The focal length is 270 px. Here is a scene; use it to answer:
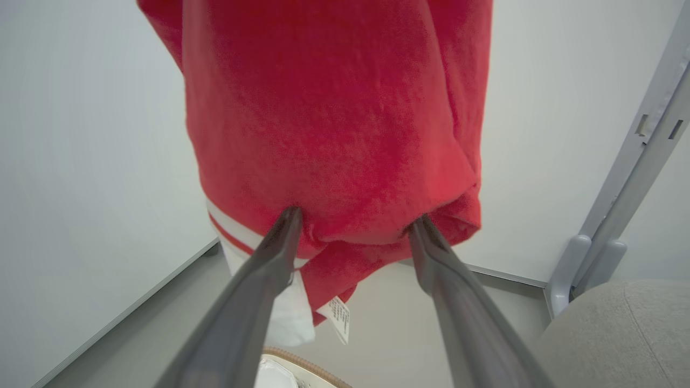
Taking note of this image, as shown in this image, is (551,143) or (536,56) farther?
(551,143)

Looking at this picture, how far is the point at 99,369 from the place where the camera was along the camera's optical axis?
54.7 centimetres

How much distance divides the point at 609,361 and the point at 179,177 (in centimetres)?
85.0

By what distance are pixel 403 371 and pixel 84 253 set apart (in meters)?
0.69

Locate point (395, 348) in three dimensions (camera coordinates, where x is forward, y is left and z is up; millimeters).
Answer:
(590, -115, -349)

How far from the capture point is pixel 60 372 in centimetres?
53.5

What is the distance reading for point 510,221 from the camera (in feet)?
2.01

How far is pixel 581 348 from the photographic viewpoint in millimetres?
326

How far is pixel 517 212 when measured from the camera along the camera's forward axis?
0.60m

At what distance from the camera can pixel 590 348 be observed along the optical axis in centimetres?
31.5

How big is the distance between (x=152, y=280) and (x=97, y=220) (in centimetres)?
21.5

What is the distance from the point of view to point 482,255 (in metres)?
0.68

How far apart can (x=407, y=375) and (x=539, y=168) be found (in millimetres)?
509

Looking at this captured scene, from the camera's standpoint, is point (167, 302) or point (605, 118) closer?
point (605, 118)

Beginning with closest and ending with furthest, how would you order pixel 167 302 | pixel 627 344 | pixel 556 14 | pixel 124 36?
1. pixel 627 344
2. pixel 556 14
3. pixel 124 36
4. pixel 167 302

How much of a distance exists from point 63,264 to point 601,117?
1.03m

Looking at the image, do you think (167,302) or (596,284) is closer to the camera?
(596,284)

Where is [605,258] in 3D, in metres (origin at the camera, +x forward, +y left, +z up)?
(0.557, -0.571, -0.144)

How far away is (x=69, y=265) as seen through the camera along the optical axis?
48.2cm

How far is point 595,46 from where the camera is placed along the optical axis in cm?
42.3

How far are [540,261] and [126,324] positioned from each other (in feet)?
3.40

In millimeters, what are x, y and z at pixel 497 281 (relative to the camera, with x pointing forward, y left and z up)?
(745, -435, -251)

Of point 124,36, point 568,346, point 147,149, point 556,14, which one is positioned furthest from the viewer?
point 147,149
